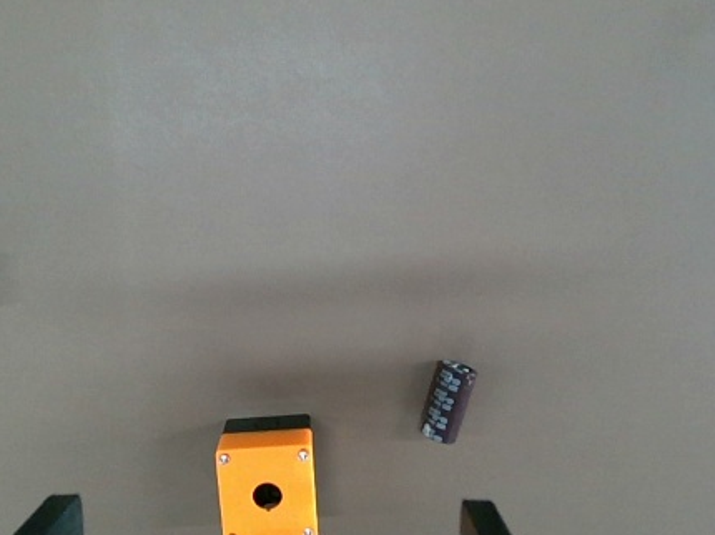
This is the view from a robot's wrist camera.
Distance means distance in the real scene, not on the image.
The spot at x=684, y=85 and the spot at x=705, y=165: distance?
Approximately 66 mm
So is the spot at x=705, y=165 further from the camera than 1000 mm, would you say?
No
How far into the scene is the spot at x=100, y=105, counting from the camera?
Approximately 481 mm
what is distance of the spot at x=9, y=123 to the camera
Approximately 477 mm
